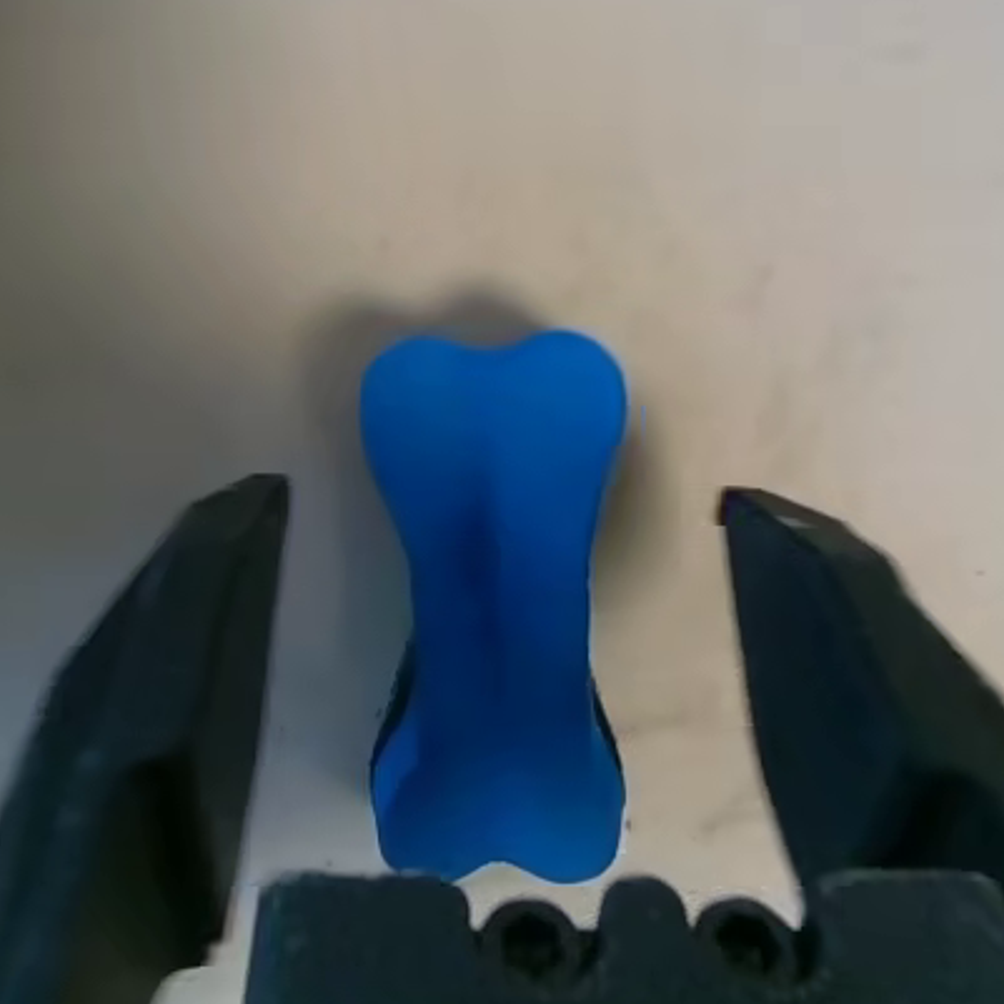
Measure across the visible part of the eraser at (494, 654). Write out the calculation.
True span ~ 5.9 cm
Edges: (494, 346), (494, 862)
Span in pixels = 862 - 346 = 516 px
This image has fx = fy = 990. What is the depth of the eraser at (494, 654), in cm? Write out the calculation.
Distance from the camera = focal length * true span / span in pixels = 990 * 5.9 / 516 = 11.3 cm
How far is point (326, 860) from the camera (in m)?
0.14
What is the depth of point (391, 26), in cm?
12.9
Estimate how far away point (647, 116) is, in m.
0.13
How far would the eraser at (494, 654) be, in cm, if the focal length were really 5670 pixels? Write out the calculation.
Distance from the camera = focal length * true span / span in pixels = 5670 * 5.9 / 516 = 64.8 cm
